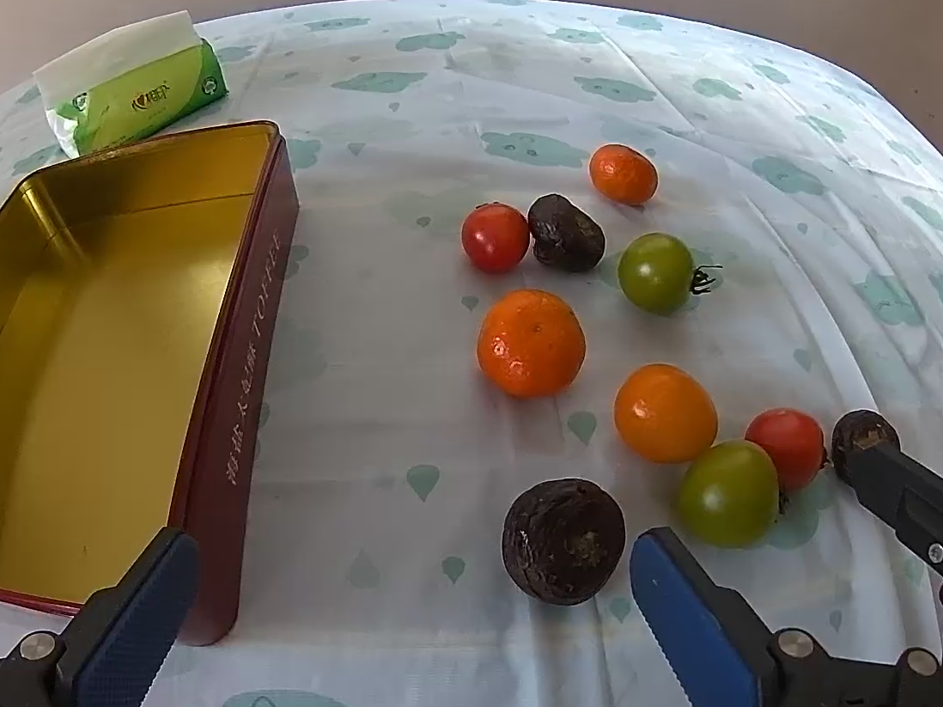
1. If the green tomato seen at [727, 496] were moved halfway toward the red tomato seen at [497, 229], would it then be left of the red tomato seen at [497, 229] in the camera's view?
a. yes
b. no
b
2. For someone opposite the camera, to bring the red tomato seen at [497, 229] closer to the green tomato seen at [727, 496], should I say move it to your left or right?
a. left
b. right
a
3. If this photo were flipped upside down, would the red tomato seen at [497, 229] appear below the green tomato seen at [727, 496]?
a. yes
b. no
a
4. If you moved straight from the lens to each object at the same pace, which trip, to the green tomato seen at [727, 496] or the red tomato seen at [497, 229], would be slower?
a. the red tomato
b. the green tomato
a
